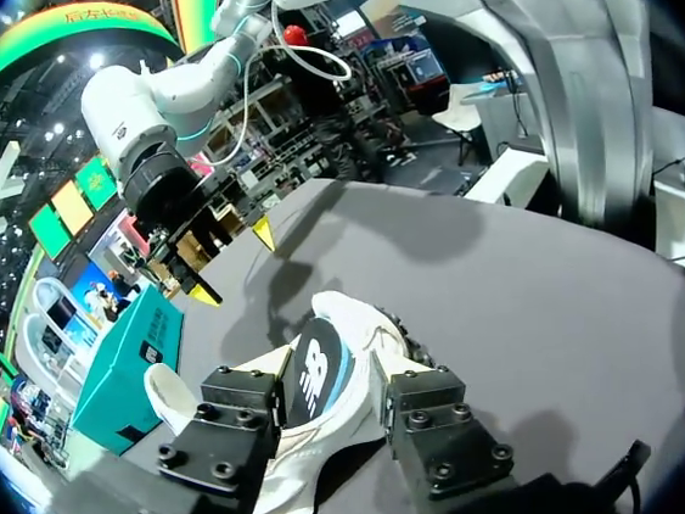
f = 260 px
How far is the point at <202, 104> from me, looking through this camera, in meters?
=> 0.311
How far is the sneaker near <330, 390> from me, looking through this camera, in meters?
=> 0.154
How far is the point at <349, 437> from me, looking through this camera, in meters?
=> 0.137
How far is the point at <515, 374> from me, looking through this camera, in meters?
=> 0.159
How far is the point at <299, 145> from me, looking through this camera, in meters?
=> 2.224
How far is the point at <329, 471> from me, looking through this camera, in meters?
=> 0.172
